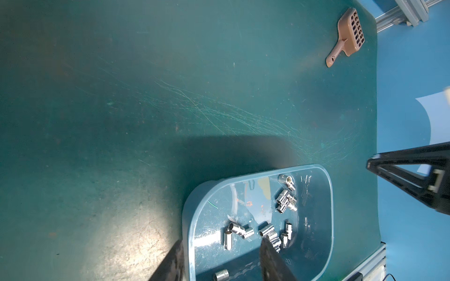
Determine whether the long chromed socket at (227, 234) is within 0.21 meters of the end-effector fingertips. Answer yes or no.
Yes

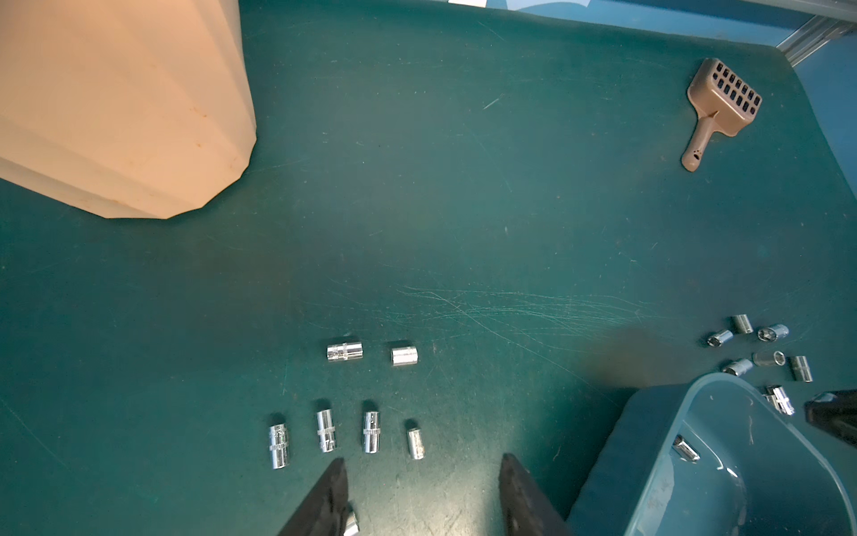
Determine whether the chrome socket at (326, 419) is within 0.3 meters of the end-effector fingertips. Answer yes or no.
Yes

